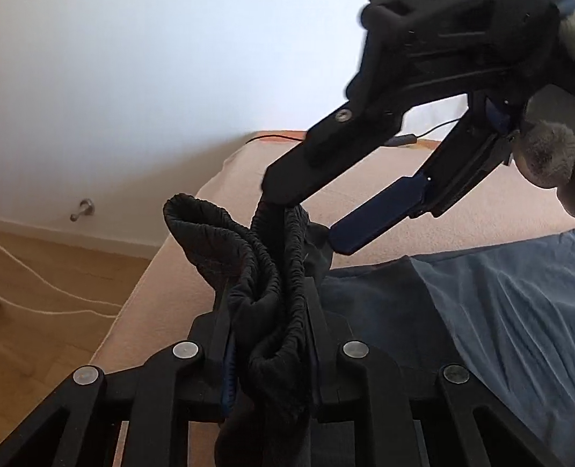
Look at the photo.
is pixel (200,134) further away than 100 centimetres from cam no
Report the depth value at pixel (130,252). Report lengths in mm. Pixel (130,252) sits about 772 millimetres away.
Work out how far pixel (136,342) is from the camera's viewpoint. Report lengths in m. 0.179 metres, roughly.
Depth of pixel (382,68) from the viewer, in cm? The depth is 9.8 centimetres.
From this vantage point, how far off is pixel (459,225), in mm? Depth: 300 millimetres.
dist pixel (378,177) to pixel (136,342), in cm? ~32.6 centimetres
